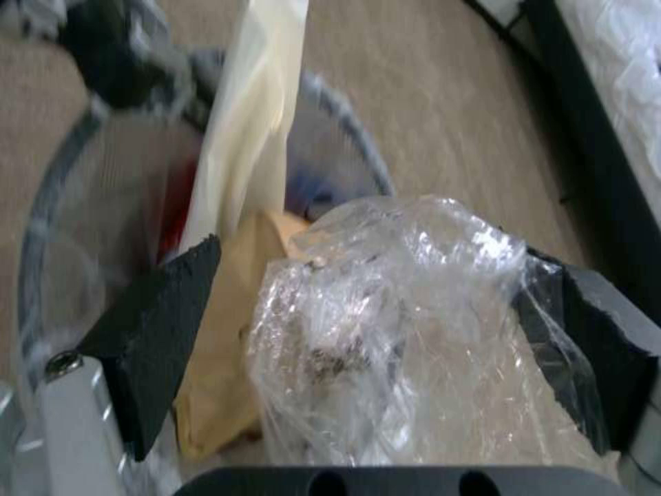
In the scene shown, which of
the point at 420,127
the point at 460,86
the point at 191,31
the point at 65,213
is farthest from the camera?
the point at 460,86

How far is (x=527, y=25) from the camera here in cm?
214.8

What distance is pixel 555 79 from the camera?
78.89 inches

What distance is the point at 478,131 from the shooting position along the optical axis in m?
1.55

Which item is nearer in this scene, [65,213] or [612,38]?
[65,213]

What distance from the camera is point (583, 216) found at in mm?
1898

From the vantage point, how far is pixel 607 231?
1.79 metres

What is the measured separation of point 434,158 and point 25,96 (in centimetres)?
110.6

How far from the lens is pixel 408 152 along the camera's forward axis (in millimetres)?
1128

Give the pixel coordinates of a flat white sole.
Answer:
(255, 124)

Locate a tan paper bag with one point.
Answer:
(221,357)

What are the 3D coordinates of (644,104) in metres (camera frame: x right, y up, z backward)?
(1.540, 0.531, -1.647)

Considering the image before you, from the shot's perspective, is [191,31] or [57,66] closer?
[57,66]

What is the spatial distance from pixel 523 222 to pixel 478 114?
0.44 meters

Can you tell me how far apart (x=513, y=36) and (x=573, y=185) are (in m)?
0.88

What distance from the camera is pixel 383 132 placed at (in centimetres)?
107.7

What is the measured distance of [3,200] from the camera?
45.7 centimetres

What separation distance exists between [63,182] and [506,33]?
2.66 metres

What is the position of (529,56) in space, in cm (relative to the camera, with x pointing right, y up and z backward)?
(128.9, 93.6, -217.1)
